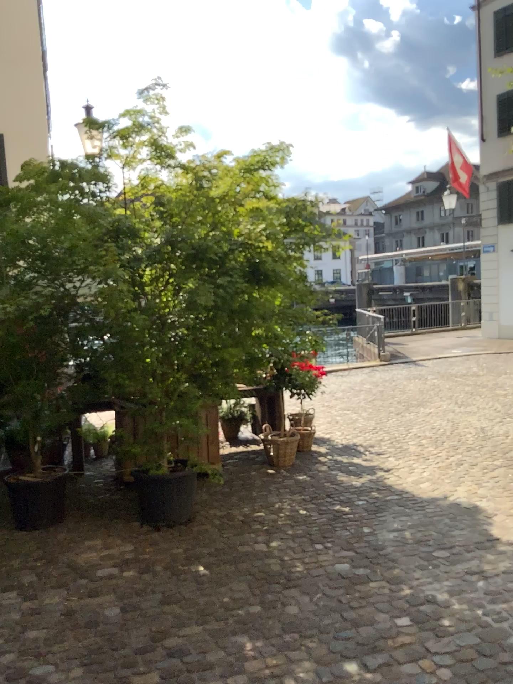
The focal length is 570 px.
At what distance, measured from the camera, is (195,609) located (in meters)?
2.99

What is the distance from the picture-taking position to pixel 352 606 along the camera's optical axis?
2943 millimetres

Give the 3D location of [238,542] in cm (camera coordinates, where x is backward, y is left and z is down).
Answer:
(-387, 13, 138)

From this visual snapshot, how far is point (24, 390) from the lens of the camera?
4.22m

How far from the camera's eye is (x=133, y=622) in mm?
2881

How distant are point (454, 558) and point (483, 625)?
75cm

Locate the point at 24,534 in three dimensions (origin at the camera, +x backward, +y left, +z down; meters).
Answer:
(-4.21, 1.73, 1.44)

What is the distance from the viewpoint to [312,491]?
4.93 m

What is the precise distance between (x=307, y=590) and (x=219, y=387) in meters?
1.72

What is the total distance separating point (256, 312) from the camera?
13.4 ft

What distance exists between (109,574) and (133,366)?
1.40m

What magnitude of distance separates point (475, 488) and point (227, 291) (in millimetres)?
2698

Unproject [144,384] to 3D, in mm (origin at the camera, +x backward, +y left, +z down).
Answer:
(-4234, 842, 333)

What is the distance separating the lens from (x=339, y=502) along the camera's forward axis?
4621 mm

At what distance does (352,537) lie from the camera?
152 inches

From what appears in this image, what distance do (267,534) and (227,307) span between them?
5.32 ft

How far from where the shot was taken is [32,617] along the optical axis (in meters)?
2.96
